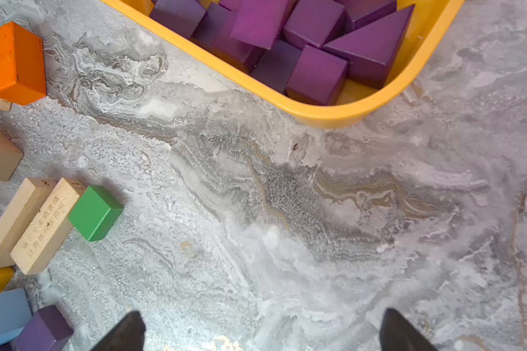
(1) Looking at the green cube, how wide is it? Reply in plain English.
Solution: Looks like 1.3 in.
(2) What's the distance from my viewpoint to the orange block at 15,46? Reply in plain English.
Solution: The camera is 9.9 in from the orange block at 15,46.
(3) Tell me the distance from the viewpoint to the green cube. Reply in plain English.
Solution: Roughly 8.7 in from the viewpoint.
